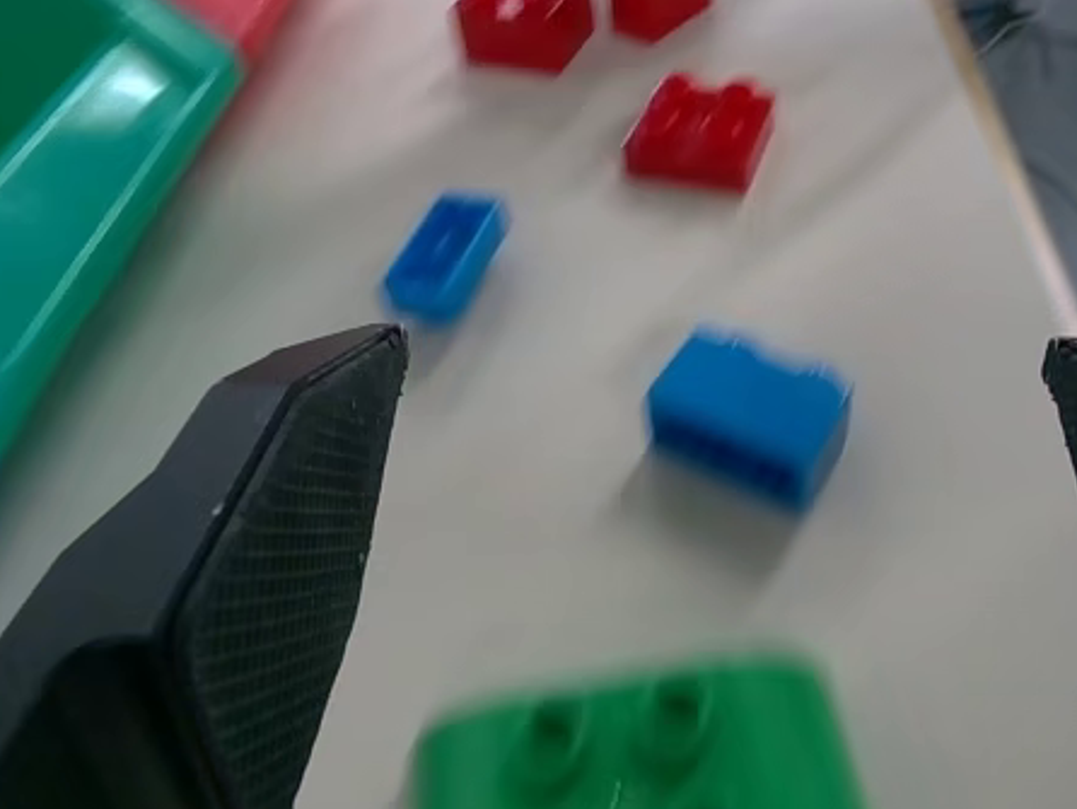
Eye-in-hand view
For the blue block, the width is 0.023 m.
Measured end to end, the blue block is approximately 0.035 m.
